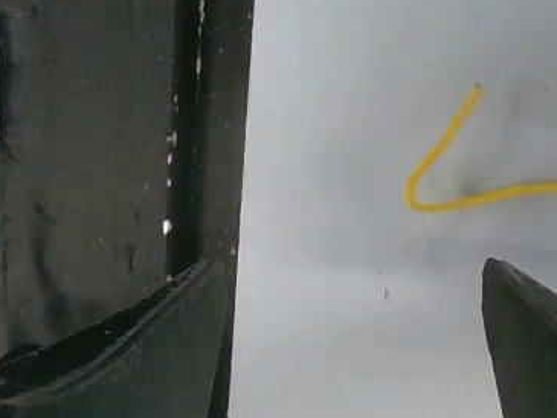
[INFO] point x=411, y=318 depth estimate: 8.7 in
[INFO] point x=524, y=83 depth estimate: 7.6 in
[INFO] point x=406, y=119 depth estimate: 8.0 in
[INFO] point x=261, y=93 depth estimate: 8.2 in
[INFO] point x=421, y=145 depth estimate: 8.0 in
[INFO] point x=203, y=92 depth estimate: 8.3 in
